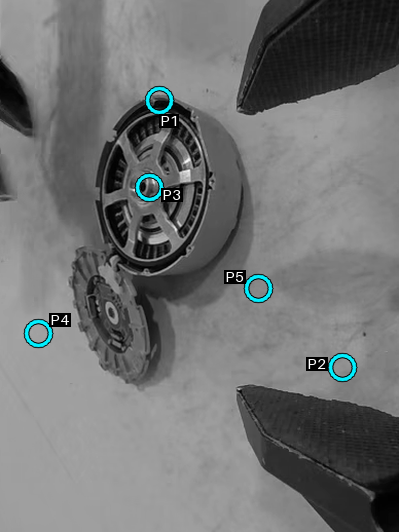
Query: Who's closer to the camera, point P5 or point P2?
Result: Point P2
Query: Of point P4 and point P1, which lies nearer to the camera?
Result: Point P1
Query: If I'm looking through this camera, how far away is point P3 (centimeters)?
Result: 20.5 cm
